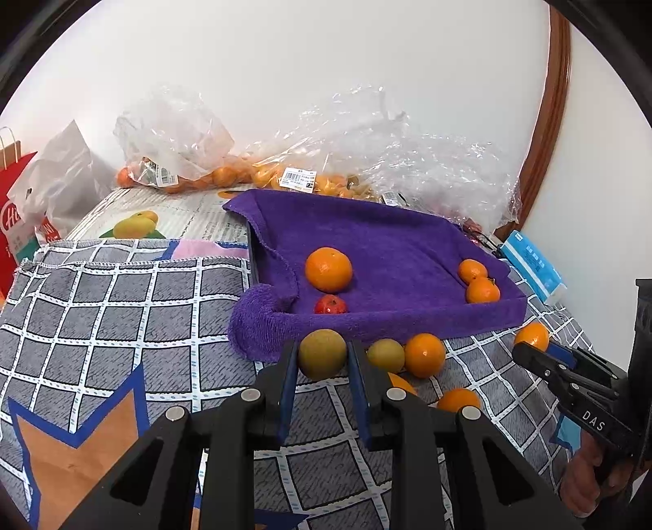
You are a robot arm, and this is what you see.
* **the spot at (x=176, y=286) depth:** 0.182 m
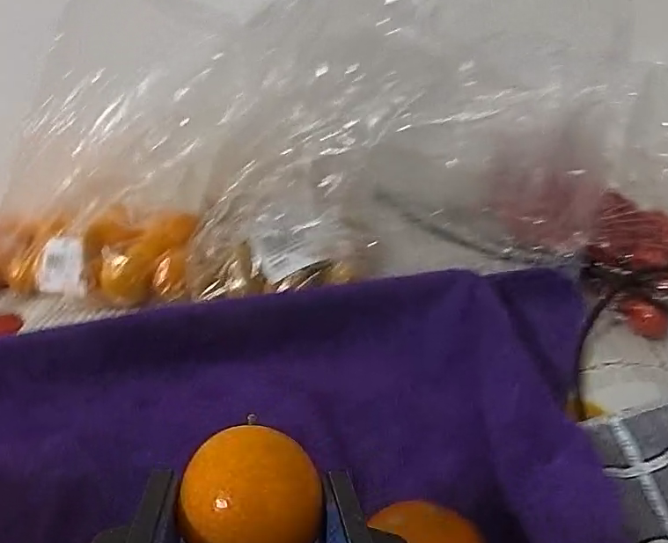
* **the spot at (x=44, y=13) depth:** 0.340 m
